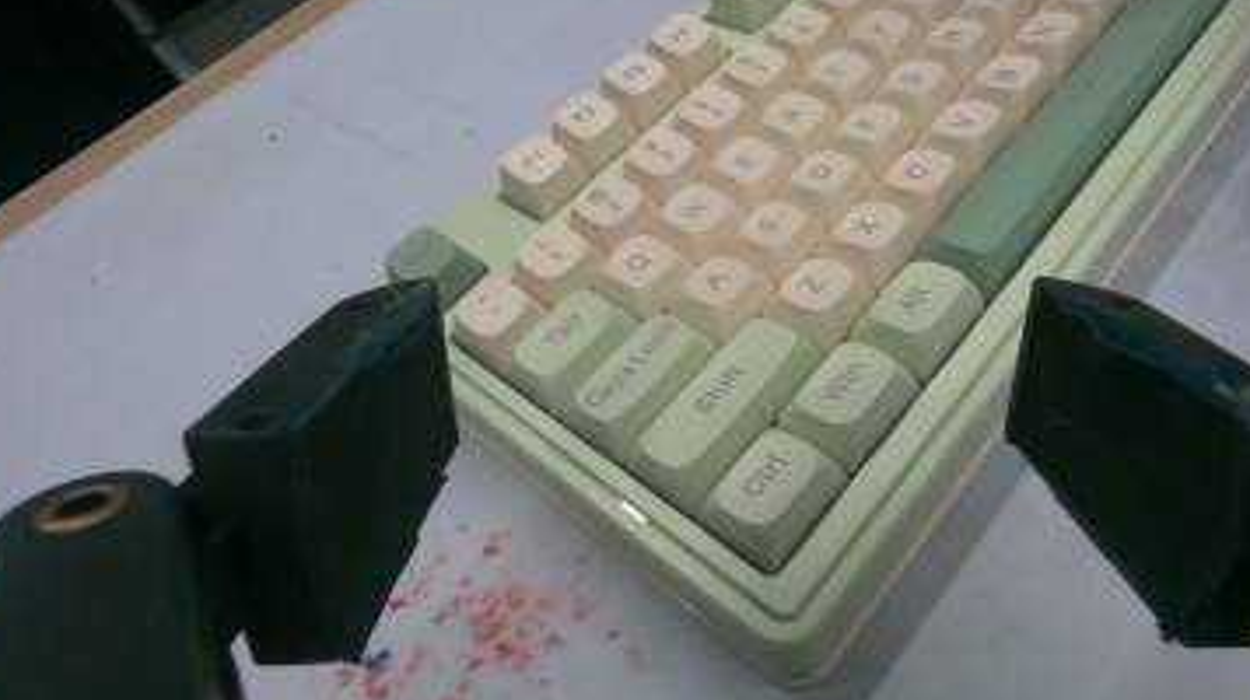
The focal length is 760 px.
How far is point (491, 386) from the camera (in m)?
0.164
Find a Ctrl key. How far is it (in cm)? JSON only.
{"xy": [779, 488], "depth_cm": 13.1}
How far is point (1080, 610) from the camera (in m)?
0.133
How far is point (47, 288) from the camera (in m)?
0.294
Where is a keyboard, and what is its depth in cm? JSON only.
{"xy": [891, 138], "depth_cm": 17.5}
